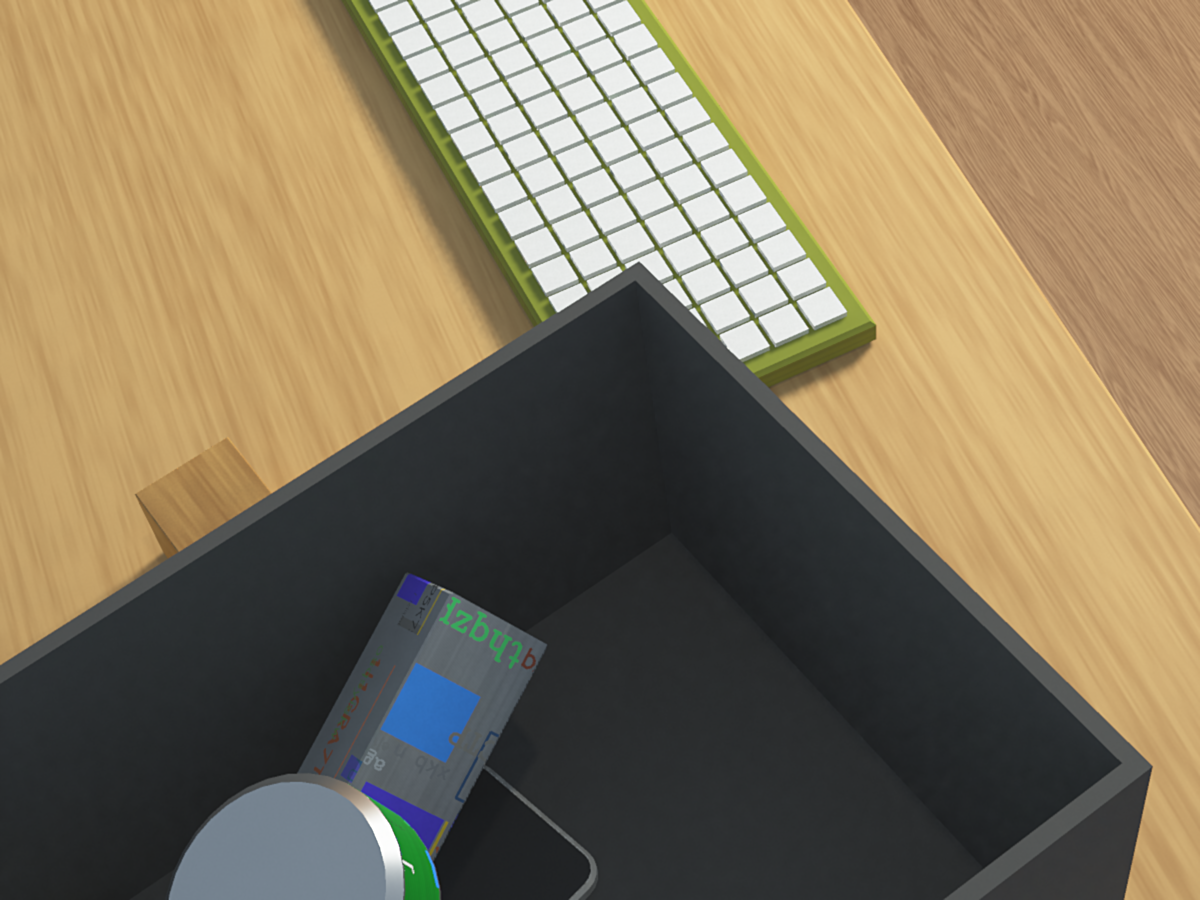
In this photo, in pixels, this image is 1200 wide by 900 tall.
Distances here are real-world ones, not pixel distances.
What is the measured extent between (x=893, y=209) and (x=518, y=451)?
0.28 metres

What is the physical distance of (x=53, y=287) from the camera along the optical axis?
105.4cm

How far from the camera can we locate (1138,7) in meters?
2.25

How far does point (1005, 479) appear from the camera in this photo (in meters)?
0.94

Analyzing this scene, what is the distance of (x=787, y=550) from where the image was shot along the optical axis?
2.699 ft

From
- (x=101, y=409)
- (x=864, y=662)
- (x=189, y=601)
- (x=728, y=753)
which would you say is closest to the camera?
(x=189, y=601)

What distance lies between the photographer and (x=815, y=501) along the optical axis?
2.524 ft

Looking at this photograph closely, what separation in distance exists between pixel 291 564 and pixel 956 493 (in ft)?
0.98

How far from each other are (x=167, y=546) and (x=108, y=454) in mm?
85

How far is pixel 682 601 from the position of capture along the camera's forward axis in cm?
91.5

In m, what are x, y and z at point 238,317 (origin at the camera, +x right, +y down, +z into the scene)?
(-0.167, -0.061, 1.031)

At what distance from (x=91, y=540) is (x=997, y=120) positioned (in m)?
1.40

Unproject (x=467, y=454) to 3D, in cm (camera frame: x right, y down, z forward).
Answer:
(-4.8, 0.2, 80.6)

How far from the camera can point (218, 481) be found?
0.92 metres

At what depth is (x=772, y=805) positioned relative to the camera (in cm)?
85.9

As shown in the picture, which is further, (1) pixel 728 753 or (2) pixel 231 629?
(1) pixel 728 753

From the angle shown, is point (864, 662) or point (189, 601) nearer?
point (189, 601)

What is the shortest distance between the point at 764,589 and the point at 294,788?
0.777ft

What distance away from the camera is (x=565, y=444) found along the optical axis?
0.84 m

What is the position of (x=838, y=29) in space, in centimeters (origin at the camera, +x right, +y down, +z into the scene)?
(11.7, -20.7, 109.7)

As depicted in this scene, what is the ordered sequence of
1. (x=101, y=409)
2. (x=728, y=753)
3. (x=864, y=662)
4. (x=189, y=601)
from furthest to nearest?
(x=101, y=409) → (x=728, y=753) → (x=864, y=662) → (x=189, y=601)

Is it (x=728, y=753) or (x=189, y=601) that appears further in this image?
(x=728, y=753)

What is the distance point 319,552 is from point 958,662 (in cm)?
22.6
